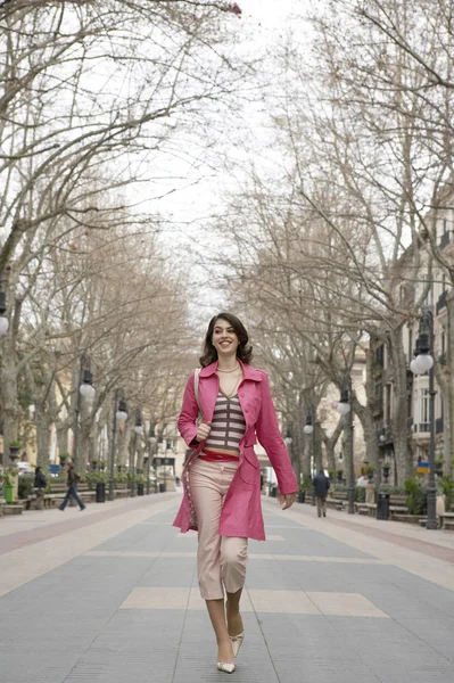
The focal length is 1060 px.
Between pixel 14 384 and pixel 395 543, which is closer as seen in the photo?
pixel 395 543

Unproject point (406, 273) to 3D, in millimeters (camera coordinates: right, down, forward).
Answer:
(8042, -3028, 47375)

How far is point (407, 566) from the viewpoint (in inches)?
532

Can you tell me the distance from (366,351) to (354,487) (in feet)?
16.9

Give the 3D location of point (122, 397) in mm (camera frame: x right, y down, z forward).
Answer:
(-4639, 2496, 46938)

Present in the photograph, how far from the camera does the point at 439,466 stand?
179 ft

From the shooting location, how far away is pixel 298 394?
56.1 meters

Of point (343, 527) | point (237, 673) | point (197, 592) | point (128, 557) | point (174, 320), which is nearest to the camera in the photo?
point (237, 673)

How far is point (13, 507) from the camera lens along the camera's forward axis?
86.1 feet

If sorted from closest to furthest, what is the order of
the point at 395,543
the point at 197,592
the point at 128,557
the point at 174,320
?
the point at 197,592 < the point at 128,557 < the point at 395,543 < the point at 174,320

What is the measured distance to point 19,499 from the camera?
97.6 ft

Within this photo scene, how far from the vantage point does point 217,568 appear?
5.68m

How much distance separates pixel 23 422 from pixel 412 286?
45.5m

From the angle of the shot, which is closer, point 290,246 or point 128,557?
point 128,557

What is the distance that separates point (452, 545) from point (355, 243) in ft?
47.8

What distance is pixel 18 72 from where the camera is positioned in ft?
62.7

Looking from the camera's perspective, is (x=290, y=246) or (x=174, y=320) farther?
(x=174, y=320)

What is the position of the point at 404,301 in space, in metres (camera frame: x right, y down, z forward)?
(5.55, -1.26, 33.12)

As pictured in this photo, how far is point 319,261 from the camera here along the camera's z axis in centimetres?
2970

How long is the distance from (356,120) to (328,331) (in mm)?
15843

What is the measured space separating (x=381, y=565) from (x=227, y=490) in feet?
27.1

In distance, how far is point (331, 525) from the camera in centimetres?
2572

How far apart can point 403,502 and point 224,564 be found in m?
25.7
